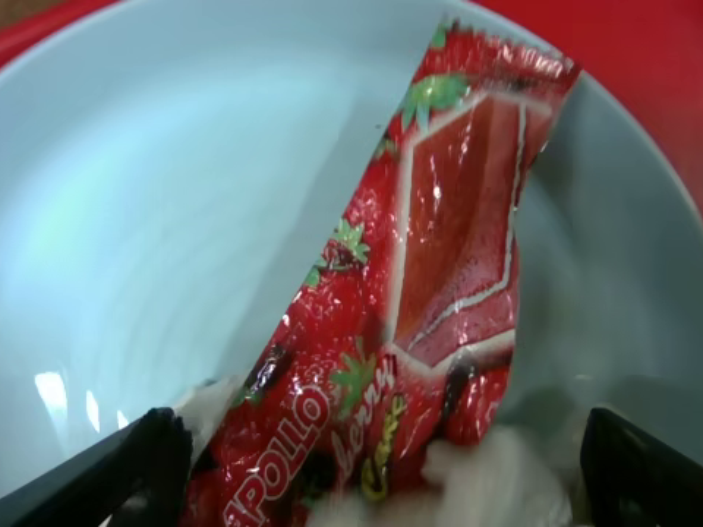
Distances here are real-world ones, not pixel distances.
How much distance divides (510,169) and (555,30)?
62 millimetres

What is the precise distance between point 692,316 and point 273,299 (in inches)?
3.81

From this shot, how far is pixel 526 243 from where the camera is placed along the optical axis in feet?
0.383

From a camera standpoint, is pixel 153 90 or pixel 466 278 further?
pixel 153 90

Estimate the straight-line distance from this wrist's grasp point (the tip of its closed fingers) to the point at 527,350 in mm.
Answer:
44

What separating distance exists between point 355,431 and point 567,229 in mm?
72

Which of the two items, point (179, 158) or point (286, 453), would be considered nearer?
point (286, 453)

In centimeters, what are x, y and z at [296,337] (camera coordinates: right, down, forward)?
(-1.0, 1.3, 8.6)

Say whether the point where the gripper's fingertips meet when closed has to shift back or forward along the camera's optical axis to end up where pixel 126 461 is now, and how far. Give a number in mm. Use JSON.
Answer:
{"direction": "back", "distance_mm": 17}

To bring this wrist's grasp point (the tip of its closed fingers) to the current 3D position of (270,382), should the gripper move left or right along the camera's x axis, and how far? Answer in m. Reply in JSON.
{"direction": "left", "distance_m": 0.020}

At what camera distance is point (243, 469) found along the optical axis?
3.29 inches

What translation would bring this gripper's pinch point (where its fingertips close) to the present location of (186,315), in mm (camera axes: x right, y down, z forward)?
(-45, -22, 22)

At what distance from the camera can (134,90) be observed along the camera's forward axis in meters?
0.115

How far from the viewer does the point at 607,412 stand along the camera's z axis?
0.085 meters

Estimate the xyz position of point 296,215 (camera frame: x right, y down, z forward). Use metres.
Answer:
(-0.013, -0.012, 0.119)

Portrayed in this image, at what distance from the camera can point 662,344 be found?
0.342ft

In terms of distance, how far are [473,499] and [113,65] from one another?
4.66 inches

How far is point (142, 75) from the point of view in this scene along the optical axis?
0.374ft

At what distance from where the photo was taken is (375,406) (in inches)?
3.29

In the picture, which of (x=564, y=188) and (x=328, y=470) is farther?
(x=564, y=188)

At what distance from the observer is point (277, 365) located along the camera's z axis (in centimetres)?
8.6

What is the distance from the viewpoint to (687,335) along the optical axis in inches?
3.99

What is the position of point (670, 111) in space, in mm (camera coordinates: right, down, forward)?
(87, -42, 123)

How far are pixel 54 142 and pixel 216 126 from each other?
3.6 cm

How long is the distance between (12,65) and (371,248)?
8.5 cm
